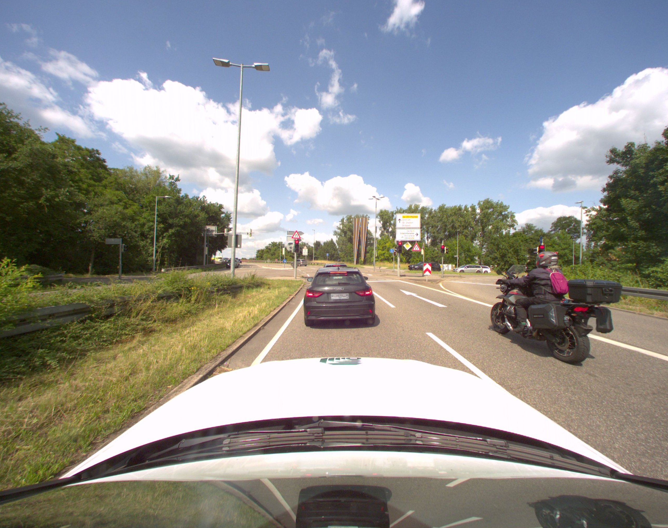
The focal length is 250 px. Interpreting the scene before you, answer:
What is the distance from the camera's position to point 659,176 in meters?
15.5

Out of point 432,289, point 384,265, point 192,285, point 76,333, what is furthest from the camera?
point 384,265

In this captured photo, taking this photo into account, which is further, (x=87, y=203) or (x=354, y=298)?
(x=87, y=203)

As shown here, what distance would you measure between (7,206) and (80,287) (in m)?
16.0

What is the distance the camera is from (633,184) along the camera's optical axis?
1870 cm

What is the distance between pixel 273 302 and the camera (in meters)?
8.75

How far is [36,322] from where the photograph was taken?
3367 mm

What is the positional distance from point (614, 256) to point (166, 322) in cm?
11376

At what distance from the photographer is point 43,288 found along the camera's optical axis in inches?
139

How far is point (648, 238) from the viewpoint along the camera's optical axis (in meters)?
16.8

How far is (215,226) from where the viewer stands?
43.7m

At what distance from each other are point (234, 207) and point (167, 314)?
6.66 metres

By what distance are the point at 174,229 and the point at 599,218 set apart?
51834mm

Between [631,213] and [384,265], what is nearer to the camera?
[631,213]

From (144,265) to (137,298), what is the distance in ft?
98.2

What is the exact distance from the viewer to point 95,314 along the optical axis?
4.30 m

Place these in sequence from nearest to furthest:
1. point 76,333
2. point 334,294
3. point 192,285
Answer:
1. point 76,333
2. point 334,294
3. point 192,285

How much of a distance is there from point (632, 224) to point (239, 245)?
83.4ft

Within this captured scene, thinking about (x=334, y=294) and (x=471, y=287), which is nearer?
(x=334, y=294)

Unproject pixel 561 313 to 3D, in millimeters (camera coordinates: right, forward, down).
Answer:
(3172, 3501, 681)

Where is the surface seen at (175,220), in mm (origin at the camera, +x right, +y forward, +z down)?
(-19731, 31773, -5350)

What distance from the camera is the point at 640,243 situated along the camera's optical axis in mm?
16789

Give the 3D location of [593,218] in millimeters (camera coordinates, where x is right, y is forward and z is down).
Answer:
(32294, 30996, -5566)
